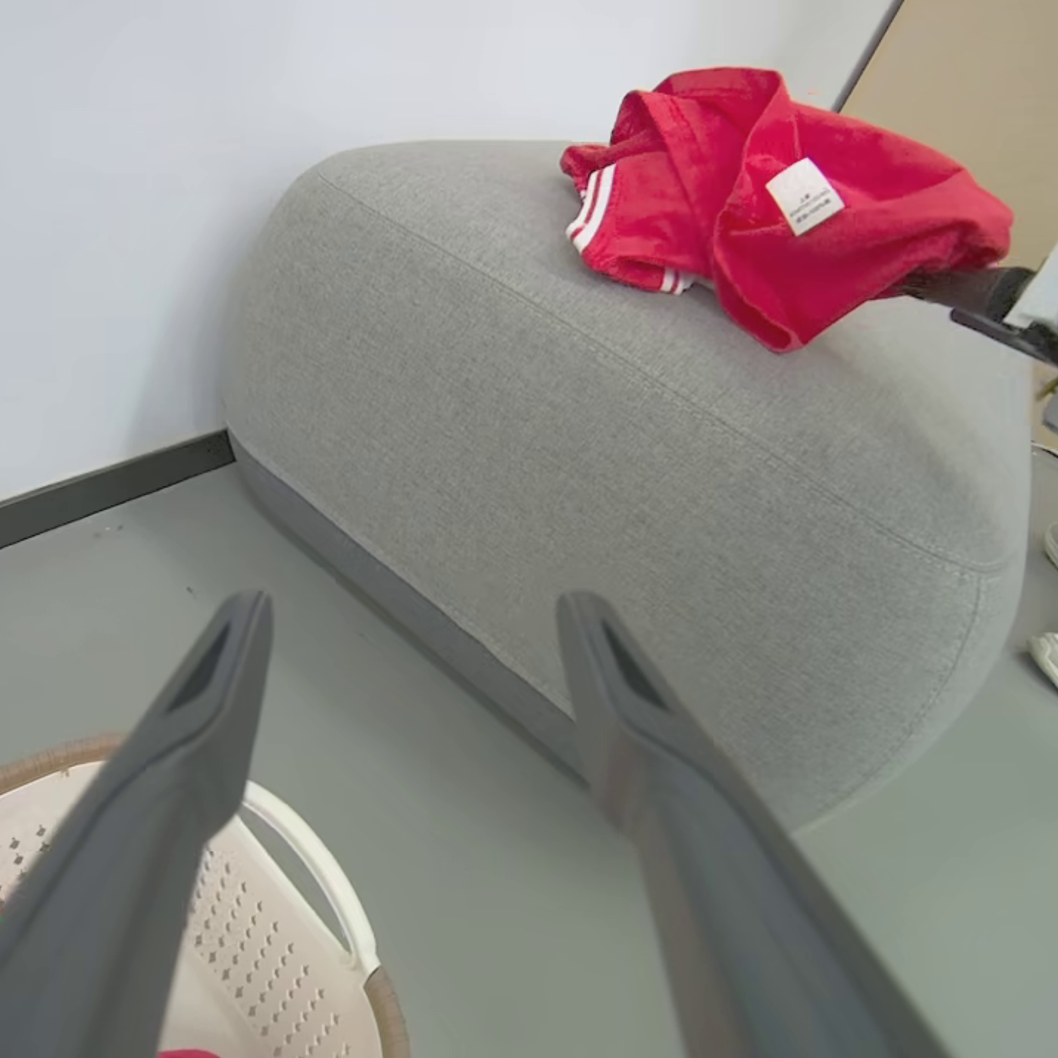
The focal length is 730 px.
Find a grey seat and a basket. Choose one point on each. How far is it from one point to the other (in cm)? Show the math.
Grey seat: at (525, 438), depth ≈ 44.3 cm
Basket: at (282, 999), depth ≈ 35.4 cm
Offset in the image plane ≈ 31.4 cm
Depth offset = 44.3 - 35.4 = 8.9 cm
Straight-line distance = √(offset in the image plane² + depth offset²) = √(31.4² + 8.9²) = 32.6 cm
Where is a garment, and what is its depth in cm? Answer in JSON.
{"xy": [683, 223], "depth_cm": 41.5}
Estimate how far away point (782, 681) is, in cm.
39.9
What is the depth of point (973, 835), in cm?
70.3
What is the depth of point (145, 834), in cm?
6.7
